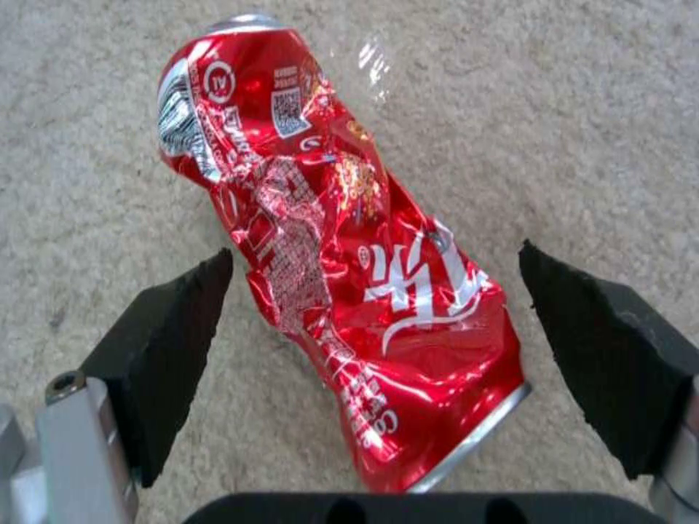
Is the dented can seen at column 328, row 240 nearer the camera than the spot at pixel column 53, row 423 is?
No
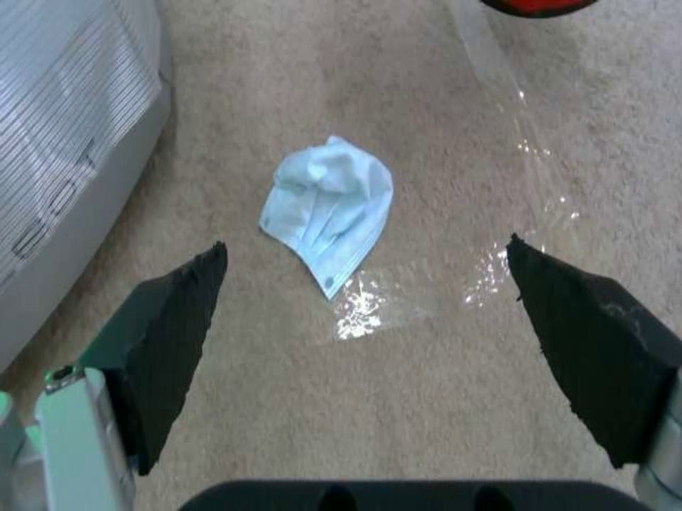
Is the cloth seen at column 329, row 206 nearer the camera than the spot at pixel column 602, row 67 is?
Yes
